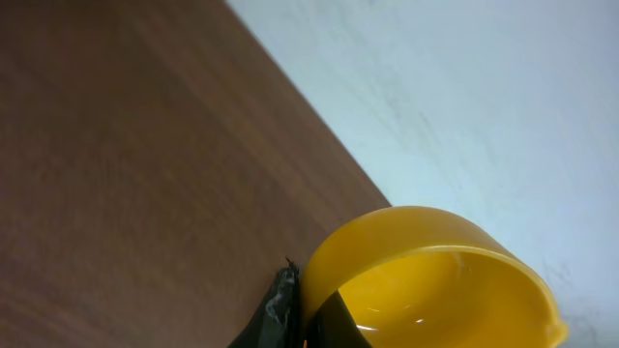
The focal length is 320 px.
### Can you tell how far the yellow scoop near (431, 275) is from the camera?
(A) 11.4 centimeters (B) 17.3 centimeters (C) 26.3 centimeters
(A) 11.4 centimeters

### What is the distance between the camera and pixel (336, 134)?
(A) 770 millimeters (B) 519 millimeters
(B) 519 millimeters

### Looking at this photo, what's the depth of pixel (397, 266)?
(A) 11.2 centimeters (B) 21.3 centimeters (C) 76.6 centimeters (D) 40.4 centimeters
(A) 11.2 centimeters

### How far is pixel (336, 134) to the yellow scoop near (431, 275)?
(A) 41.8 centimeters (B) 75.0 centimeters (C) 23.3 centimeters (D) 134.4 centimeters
(A) 41.8 centimeters

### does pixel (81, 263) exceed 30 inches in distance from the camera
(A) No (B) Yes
(A) No

